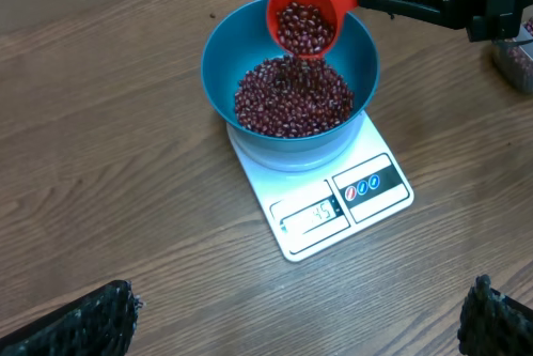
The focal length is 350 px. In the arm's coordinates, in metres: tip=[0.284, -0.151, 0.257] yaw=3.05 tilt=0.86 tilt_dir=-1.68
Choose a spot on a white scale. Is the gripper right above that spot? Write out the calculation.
White scale: pixel (330, 188)
Where the gripper would land: (297, 319)
Offset right in the image ≈ 0.032 m
Offset up in the image ≈ 0.129 m
Image right, in the arm's axes = (cos(yaw), sin(yaw)) = (cos(3.05), sin(3.05)) = (-0.996, 0.091)
Image up, in the arm's axes = (-sin(yaw), cos(yaw)) = (-0.091, -0.996)
Move = offset right × image right + offset up × image up = 0.032 × (-0.996, 0.091) + 0.129 × (-0.091, -0.996) = (-0.044, -0.126) m
Goal = tip + move = (0.284, -0.151) + (-0.044, -0.126) = (0.240, -0.277) m
Distance to move = √((-0.044)² + (-0.126)²) = 0.133 m
Lined up (within 0.02 m)? 0.133 ≥ 0.02, so no
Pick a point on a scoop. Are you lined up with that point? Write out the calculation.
Scoop: pixel (335, 2)
Where the gripper would land: (297, 319)
Offset right in the image ≈ 0.026 m
Offset up in the image ≈ 0.227 m
Image right, in the arm's axes = (cos(yaw), sin(yaw)) = (cos(3.05), sin(3.05)) = (-0.996, 0.091)
Image up, in the arm's axes = (-sin(yaw), cos(yaw)) = (-0.091, -0.996)
Move = offset right × image right + offset up × image up = 0.026 × (-0.996, 0.091) + 0.227 × (-0.091, -0.996) = (-0.047, -0.224) m
Goal = tip + move = (0.284, -0.151) + (-0.047, -0.224) = (0.237, -0.375) m
Distance to move = √((-0.047)² + (-0.224)²) = 0.229 m
Lined up (within 0.02 m)? 0.229 ≥ 0.02, so no
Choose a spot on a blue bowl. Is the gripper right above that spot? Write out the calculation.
Blue bowl: pixel (240, 45)
Where the gripper would land: (297, 319)
Offset right in the image ≈ -0.065 m
Offset up in the image ≈ 0.270 m
Image right, in the arm's axes = (cos(yaw), sin(yaw)) = (cos(3.05), sin(3.05)) = (-0.996, 0.091)
Image up, in the arm's axes = (-sin(yaw), cos(yaw)) = (-0.091, -0.996)
Move = offset right × image right + offset up × image up = -0.065 × (-0.996, 0.091) + 0.270 × (-0.091, -0.996) = (0.040, -0.275) m
Goal = tip + move = (0.284, -0.151) + (0.040, -0.275) = (0.324, -0.426) m
Distance to move = √(0.040² + (-0.275)²) = 0.278 m
Lined up (within 0.02 m)? 0.278 ≥ 0.02, so no
